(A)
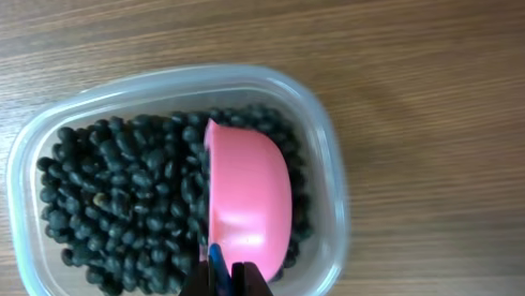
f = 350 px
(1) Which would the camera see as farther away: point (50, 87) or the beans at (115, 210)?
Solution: Point (50, 87) is the farther one.
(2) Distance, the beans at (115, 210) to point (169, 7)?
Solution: About 141 mm apart.
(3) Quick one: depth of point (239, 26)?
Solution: Depth: 228 mm.
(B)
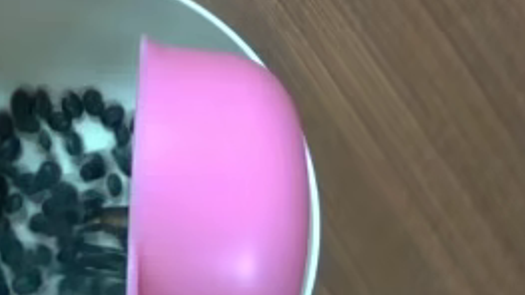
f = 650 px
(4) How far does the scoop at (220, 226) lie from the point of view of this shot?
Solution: I'd estimate 123 mm.
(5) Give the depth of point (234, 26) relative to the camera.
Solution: The camera is 336 mm from point (234, 26).
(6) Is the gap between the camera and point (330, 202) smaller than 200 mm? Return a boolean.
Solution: false
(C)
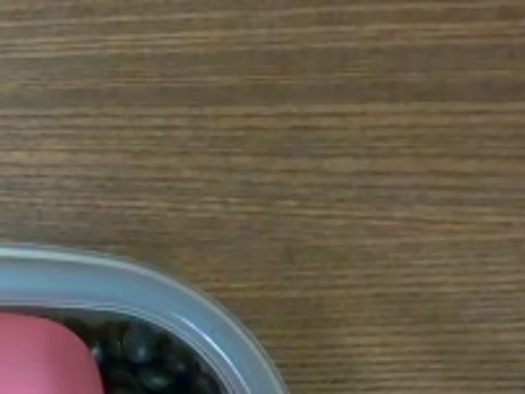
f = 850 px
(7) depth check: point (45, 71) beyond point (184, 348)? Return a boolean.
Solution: true
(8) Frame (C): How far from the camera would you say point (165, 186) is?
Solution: It's about 244 mm away.
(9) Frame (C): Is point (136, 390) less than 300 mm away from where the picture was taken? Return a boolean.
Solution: true
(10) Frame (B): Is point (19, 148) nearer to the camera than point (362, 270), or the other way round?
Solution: Point (19, 148), I think.
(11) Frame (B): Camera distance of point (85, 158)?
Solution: Somewhere near 255 mm.
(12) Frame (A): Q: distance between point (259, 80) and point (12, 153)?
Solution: About 125 mm.
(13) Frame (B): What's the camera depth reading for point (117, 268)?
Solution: That's 249 mm.
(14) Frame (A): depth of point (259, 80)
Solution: Estimated at 155 mm.
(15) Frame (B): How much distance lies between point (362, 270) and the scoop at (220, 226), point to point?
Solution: They're about 219 mm apart.
